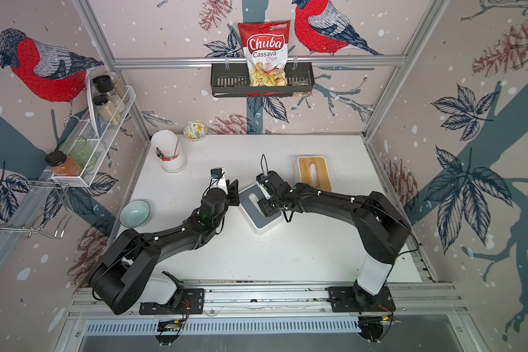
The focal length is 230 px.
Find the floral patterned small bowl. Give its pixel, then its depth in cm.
(193, 131), 122.7 cm
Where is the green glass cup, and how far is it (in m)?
(77, 148), 0.712 m
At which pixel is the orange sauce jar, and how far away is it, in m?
(59, 163), 0.598 m
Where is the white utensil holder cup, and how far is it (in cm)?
(166, 144), 101.8 cm
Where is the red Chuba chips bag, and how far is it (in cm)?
(266, 42), 80.6 cm
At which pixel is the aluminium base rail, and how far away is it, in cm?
(240, 316), 72.3 cm
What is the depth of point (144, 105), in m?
1.108
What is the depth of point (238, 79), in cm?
95.3
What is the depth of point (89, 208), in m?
0.835
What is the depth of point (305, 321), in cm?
71.4
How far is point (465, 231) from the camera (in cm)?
72.6
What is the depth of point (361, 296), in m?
0.649
